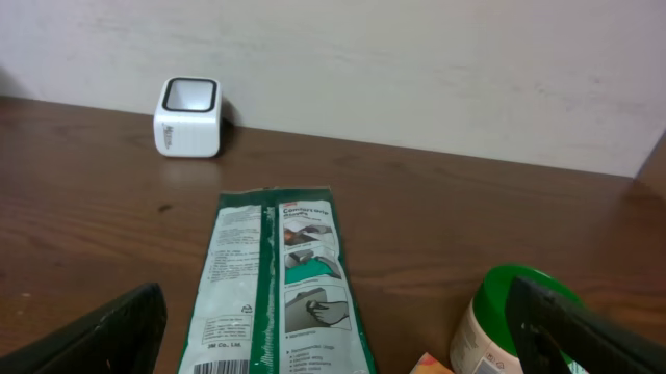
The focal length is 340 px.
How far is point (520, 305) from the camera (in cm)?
8.8
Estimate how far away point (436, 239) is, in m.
0.401
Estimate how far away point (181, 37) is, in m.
0.552
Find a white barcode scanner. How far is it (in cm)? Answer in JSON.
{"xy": [185, 119], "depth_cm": 47.2}
